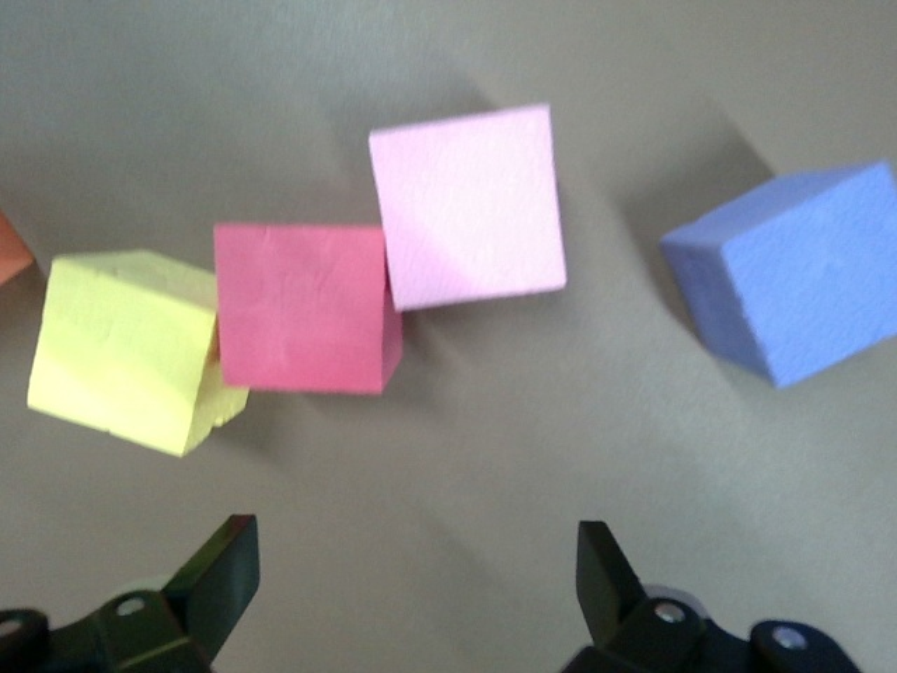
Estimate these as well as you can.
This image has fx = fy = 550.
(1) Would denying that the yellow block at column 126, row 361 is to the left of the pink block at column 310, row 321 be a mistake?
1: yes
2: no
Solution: 1
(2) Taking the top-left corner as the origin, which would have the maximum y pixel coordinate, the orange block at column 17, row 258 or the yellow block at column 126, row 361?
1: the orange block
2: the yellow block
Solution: 2
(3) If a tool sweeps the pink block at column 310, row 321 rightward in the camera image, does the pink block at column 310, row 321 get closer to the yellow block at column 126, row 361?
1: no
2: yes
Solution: 1
